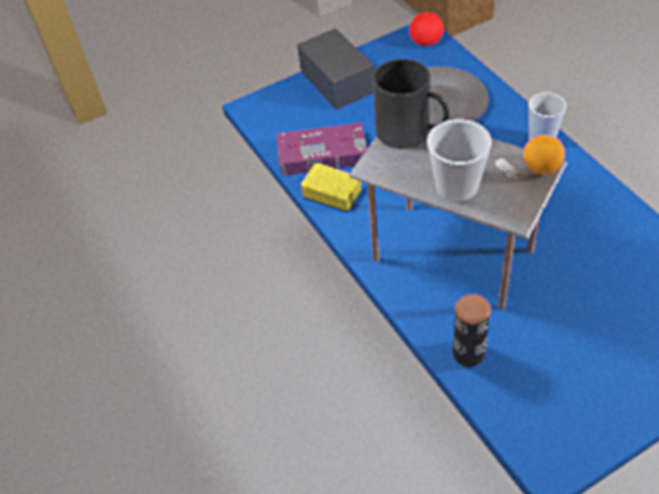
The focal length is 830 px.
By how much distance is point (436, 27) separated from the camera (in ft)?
5.906

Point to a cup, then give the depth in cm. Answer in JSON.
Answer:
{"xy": [546, 114], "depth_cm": 160.6}

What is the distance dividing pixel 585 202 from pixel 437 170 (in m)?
0.440

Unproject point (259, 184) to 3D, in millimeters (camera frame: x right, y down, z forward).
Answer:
(-241, -215, 2882)

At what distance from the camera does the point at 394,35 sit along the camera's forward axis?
74.12 inches

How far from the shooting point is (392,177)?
1302mm

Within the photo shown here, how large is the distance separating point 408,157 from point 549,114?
42.4 centimetres

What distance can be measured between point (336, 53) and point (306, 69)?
8.5 centimetres

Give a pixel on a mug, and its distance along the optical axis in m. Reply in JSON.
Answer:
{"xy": [407, 110], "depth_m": 1.277}

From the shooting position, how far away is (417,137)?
4.358 ft

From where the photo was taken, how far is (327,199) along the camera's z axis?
1553 millimetres

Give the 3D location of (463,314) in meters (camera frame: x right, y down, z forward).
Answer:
(0.200, 0.101, 1.232)

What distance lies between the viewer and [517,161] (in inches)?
51.27

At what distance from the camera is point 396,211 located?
5.082 ft

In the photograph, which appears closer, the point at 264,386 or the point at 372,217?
the point at 372,217

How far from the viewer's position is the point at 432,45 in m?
1.848

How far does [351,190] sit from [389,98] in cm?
30.6

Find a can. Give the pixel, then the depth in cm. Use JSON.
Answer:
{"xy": [470, 330], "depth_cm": 124.2}
